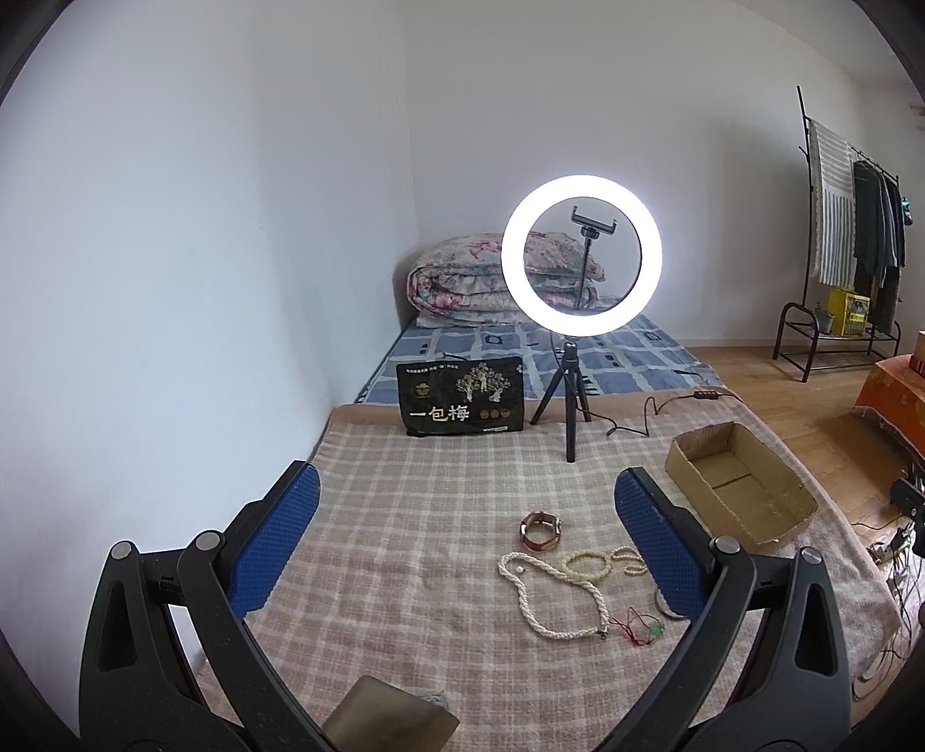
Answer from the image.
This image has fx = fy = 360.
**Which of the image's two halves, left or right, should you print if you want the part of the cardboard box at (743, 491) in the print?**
Right

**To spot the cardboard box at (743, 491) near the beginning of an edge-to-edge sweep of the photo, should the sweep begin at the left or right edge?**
Right

